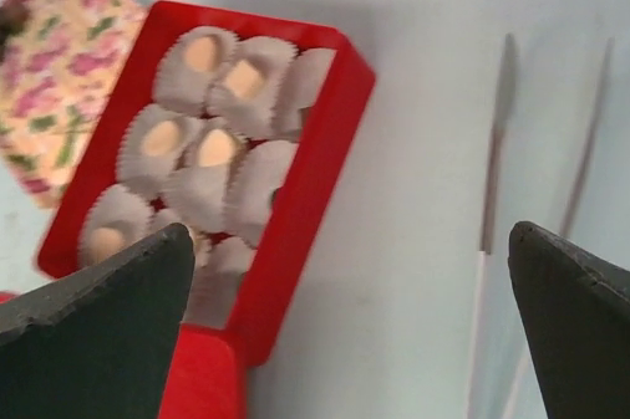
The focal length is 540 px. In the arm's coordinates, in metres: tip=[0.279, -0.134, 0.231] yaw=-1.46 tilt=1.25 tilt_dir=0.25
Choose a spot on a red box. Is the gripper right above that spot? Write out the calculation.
Red box: at (248, 335)
Where the gripper would land: (487, 299)
Error right in the image ≈ -0.154 m
Error up in the image ≈ -0.020 m
Image right, in the arm's axes = (cos(yaw), sin(yaw)) = (cos(-1.46), sin(-1.46)) = (0.111, -0.994)
Image up, in the arm's axes = (-sin(yaw), cos(yaw)) = (0.994, 0.111)
Move = error right × image right + error up × image up = -0.154 × (0.111, -0.994) + (-0.020) × (0.994, 0.111) = (-0.037, 0.151) m
Target = tip + move = (0.279, -0.134) + (-0.037, 0.151) = (0.242, 0.017) m
Distance to move = √((-0.037)² + 0.151²) = 0.155 m
Lined up (within 0.02 m)? 0.155 ≥ 0.02, so no
